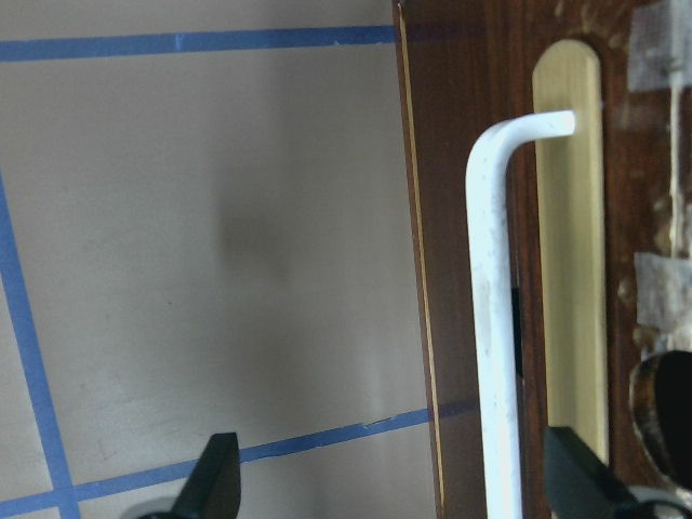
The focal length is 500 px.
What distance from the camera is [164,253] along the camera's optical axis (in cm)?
27.9

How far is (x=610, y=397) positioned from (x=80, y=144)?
0.27 meters

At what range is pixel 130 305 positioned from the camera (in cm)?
27.9

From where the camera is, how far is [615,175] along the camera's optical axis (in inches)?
5.53

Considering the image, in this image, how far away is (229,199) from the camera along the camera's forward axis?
0.930 ft

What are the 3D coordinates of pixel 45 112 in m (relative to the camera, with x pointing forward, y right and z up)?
(0.255, -0.155, 0.076)

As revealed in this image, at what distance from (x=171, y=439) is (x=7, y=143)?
0.18 m

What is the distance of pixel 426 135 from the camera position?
0.27 metres

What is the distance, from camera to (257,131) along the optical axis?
0.28 m

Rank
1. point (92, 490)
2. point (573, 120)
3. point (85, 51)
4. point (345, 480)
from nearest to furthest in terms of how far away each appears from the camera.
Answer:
point (573, 120) < point (85, 51) < point (92, 490) < point (345, 480)

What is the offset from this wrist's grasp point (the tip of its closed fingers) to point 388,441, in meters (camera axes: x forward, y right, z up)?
(0.170, 0.014, -0.061)

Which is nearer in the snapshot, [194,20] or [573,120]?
[573,120]

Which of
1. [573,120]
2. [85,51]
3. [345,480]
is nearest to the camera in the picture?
[573,120]

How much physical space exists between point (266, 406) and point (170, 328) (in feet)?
0.25

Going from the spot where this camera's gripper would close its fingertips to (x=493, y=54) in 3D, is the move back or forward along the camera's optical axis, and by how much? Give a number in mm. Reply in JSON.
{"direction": "forward", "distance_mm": 35}

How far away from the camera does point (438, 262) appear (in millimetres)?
282

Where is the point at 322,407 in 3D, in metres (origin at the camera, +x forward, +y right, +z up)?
(0.316, -0.016, -0.092)

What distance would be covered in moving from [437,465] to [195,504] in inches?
10.13

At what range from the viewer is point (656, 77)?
122 millimetres

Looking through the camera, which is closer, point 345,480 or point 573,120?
point 573,120

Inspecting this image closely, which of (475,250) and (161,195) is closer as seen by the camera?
(475,250)

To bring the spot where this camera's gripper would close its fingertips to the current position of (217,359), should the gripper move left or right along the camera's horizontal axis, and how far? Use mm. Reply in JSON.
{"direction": "left", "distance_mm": 90}

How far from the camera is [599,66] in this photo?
140 mm

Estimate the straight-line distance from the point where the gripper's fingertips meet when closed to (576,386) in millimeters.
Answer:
66

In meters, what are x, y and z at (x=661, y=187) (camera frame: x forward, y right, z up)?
(0.126, 0.079, 0.019)

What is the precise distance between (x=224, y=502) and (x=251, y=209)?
7.27 inches

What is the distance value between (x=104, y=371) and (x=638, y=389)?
0.26 metres
